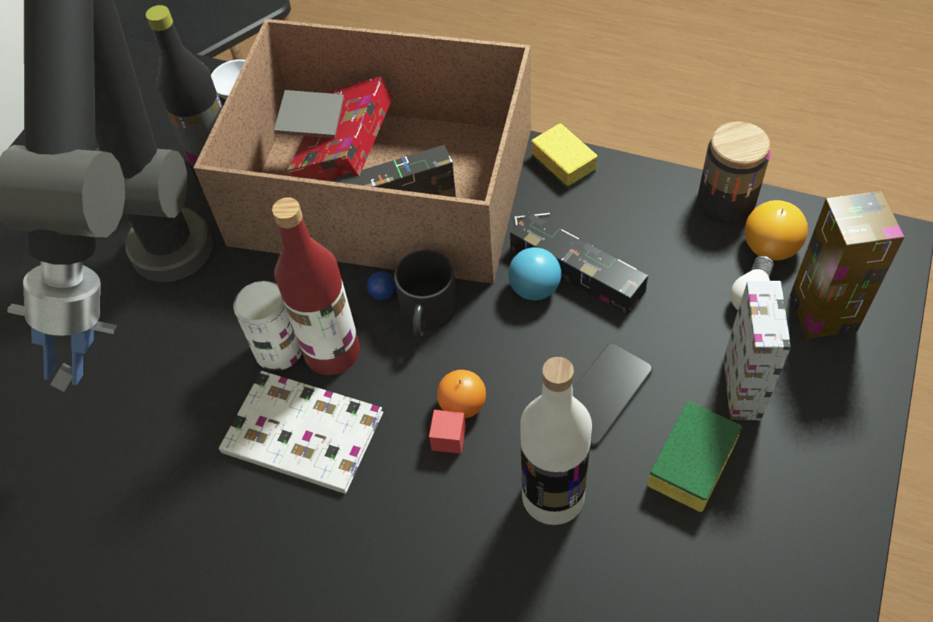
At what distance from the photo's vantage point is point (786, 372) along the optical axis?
4.216ft

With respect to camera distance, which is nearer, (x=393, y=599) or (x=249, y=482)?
(x=393, y=599)

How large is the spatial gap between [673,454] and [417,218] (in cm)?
44.4

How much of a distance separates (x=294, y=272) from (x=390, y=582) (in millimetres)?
379

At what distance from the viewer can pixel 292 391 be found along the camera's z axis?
1.30 m

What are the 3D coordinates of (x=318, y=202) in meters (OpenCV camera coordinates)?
(-0.197, -0.144, 1.321)

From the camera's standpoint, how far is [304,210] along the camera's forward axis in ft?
4.41

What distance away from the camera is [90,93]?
105.7cm

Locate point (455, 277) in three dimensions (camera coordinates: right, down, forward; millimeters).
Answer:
(-15, -48, 1397)

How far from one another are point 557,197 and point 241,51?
1.72 m

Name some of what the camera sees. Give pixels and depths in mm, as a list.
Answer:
- cube [447,431]: 1223 mm
- phone [610,387]: 1278 mm

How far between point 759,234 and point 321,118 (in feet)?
2.09

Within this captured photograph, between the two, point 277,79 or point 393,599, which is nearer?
point 393,599

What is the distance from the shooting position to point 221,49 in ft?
7.30

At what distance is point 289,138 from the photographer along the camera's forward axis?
1.57m

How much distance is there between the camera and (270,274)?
142.2cm

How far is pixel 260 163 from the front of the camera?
1.52 meters

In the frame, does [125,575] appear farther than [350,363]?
No
